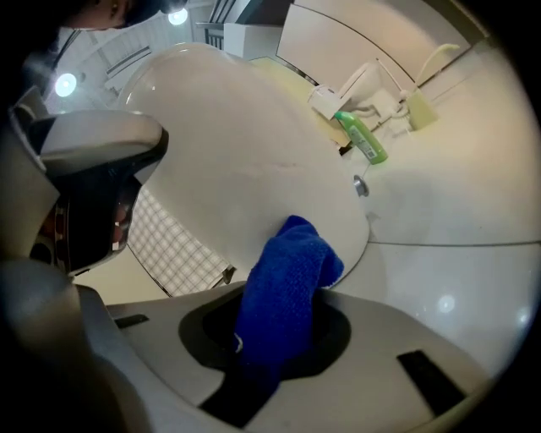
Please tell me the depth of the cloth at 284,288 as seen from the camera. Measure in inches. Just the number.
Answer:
2.7
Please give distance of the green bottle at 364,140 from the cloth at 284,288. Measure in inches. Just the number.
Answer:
19.1
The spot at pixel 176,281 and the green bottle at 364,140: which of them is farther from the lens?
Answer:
spot at pixel 176,281
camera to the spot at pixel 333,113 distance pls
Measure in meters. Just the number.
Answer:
0.890
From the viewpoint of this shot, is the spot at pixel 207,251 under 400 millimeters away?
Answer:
nope
